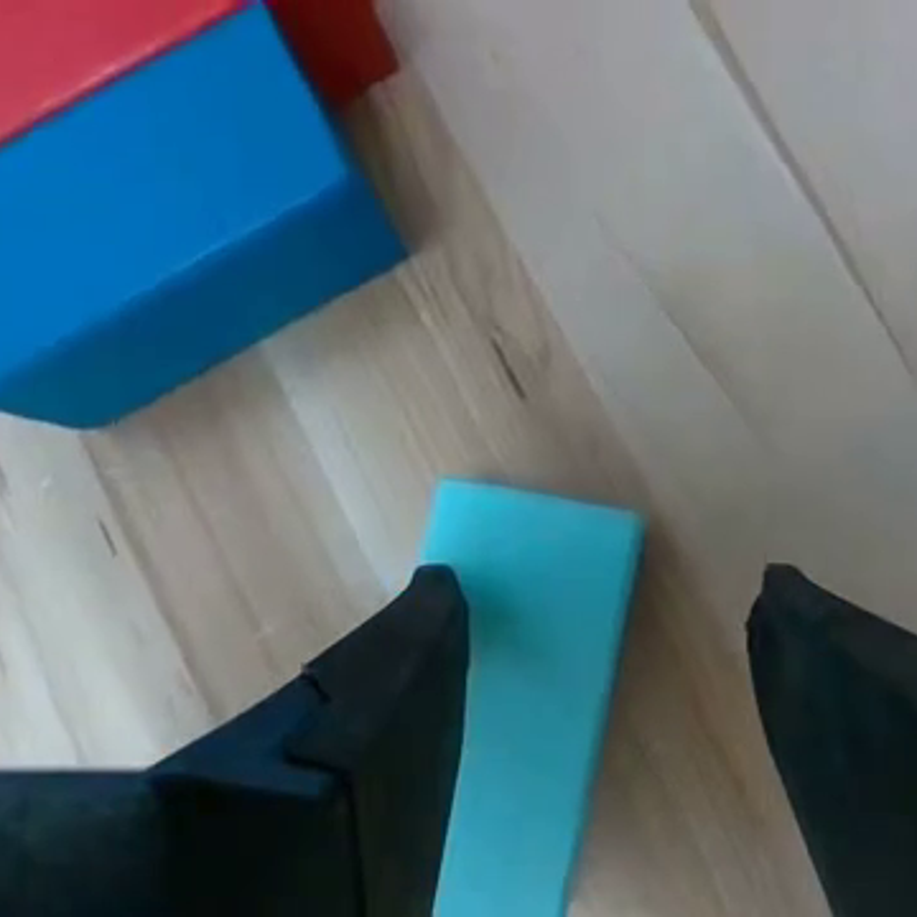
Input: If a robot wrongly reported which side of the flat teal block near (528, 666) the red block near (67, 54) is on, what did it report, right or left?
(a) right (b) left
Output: a
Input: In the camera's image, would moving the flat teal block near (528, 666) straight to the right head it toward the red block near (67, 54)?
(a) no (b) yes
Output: a
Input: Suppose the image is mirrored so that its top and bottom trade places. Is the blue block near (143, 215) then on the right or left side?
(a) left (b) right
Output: a
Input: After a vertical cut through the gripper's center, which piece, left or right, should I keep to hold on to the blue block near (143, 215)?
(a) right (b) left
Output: b
